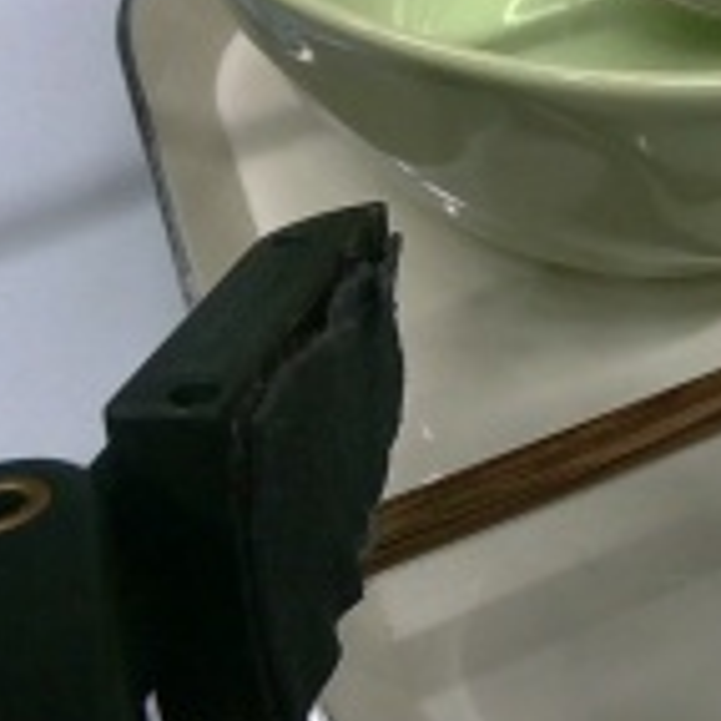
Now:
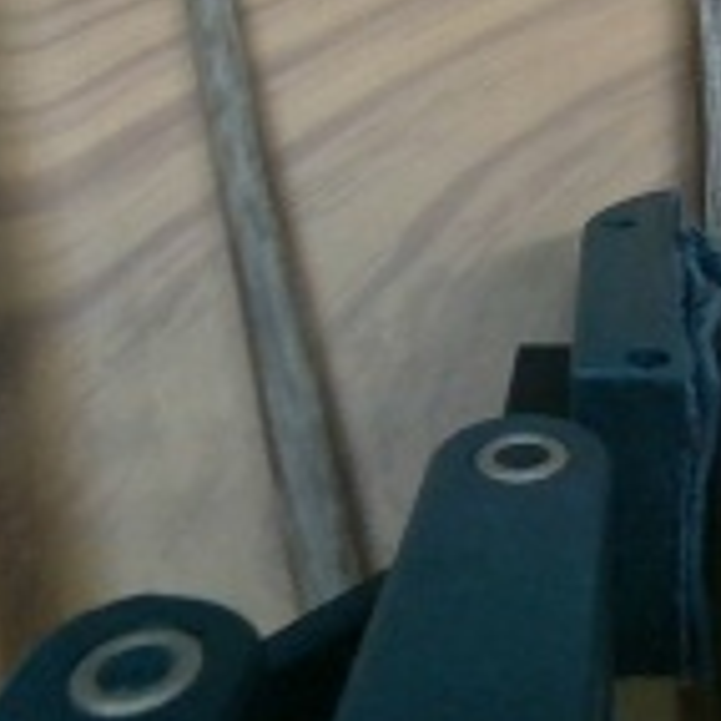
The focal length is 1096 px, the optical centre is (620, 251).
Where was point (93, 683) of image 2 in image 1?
on the gripper
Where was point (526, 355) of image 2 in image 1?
on the gripper
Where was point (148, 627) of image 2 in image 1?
on the gripper
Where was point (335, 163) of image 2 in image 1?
out of view
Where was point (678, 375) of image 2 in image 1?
on the gripper
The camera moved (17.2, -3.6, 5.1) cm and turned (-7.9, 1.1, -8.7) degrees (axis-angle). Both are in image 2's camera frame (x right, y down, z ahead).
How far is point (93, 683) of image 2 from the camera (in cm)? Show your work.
Match in image 1: it moves with the camera, so can't triangulate
Depth ~ 5.6 cm
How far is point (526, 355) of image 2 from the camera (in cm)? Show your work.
Match in image 1: it moves with the camera, so can't triangulate
Depth ~ 8.6 cm
